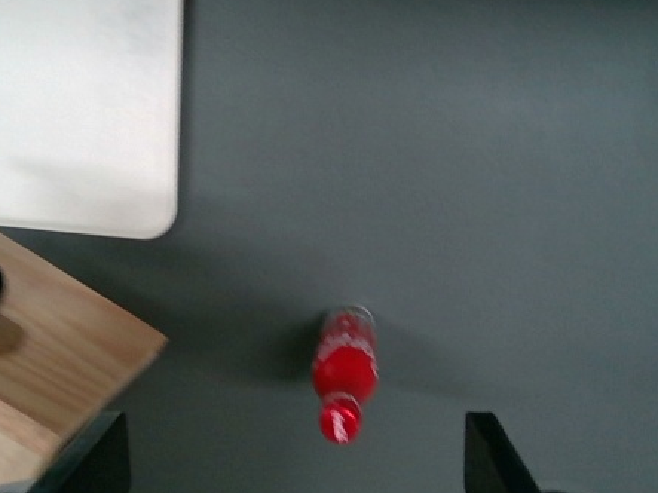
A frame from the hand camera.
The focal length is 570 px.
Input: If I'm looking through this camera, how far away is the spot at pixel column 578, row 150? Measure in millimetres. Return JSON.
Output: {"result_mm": 530}
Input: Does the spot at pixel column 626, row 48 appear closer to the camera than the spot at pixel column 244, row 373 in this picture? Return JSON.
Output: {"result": true}
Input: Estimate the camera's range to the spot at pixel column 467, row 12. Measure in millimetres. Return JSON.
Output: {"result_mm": 510}
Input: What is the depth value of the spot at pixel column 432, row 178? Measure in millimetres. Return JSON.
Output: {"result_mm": 543}
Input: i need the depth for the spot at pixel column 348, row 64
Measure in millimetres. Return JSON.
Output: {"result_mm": 525}
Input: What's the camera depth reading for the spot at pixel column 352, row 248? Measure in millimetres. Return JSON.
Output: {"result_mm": 563}
